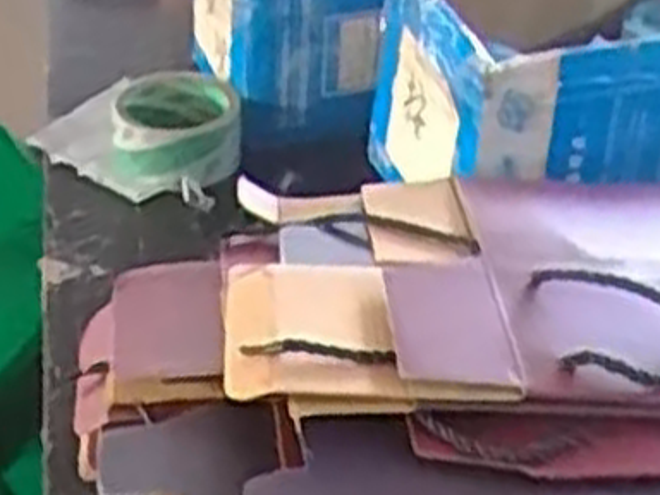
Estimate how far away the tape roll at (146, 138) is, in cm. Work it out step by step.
Edge pixels: (25, 140), (240, 154)
Real size ≈ 14.4 cm
Size in the image = √((240 - 25)² + (154 - 140)²) = 215 px
Focal length ≈ 1290 px
Distance from the camera = focal length × real size / size in the image = 1290 × 14.4 / 215 = 86.4 cm
